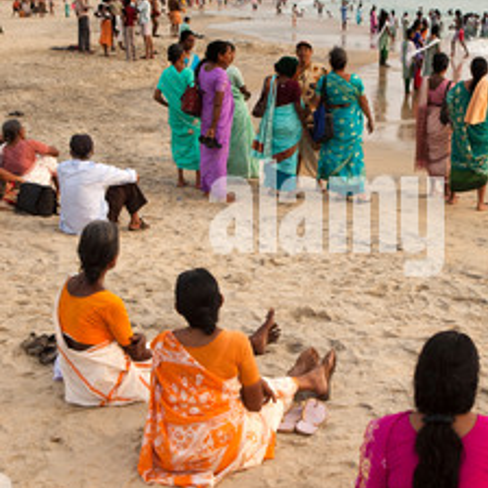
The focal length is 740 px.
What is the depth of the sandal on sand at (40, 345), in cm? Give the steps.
Opposite edges: (20, 347), (56, 347)
True size ≈ 20.3 cm
Size in the image = 56 - 20 = 36 px
Distance from the camera = focal length × true size / size in the image = 740 × 20.3 / 36 = 417.3 cm
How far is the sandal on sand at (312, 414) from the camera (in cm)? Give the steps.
Opposite edges: (310, 397), (310, 435)
True size ≈ 18.5 cm
Size in the image = 435 - 397 = 38 px
Distance from the camera = focal length × true size / size in the image = 740 × 18.5 / 38 = 360.3 cm
